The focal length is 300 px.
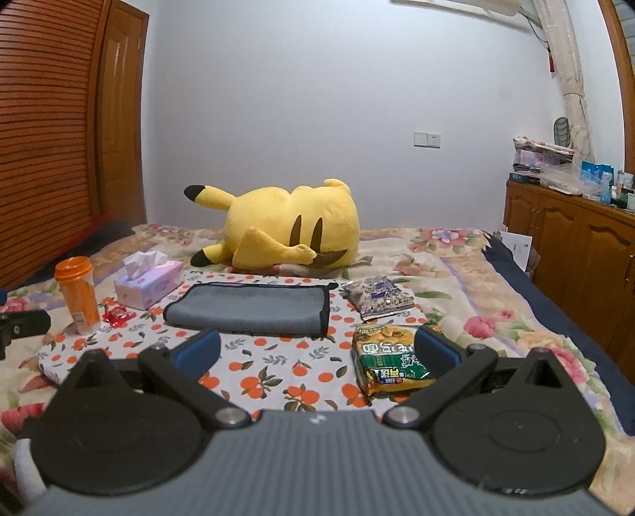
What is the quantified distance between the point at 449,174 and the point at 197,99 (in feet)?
5.749

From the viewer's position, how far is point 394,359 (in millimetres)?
361

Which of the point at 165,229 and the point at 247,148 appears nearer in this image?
the point at 165,229

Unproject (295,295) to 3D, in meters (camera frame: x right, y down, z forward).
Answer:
(-0.048, 0.072, 0.601)

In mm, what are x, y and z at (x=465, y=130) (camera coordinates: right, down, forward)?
(933, -828, 1572)

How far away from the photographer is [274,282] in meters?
0.684

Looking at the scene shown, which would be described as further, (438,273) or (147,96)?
(147,96)

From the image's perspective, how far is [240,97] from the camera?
1.655m

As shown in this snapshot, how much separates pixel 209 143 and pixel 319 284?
1566 millimetres

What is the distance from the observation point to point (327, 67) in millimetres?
1548

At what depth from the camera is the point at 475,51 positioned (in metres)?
1.369

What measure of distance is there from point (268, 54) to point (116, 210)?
4.702ft

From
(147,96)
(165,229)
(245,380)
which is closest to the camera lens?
(245,380)

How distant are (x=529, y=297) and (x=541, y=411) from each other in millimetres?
773

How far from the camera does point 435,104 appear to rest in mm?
1547

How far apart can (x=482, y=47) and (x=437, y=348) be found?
2190 millimetres

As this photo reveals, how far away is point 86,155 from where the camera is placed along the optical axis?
809 mm

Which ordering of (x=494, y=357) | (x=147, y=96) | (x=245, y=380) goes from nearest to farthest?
(x=494, y=357) → (x=245, y=380) → (x=147, y=96)

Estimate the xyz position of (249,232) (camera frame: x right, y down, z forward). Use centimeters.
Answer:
(-16.9, -7.0, 69.5)

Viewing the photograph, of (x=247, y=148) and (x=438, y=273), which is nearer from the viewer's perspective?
(x=438, y=273)

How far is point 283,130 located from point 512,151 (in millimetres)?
1531

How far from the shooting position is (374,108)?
63.31 inches

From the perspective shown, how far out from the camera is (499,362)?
8.1cm
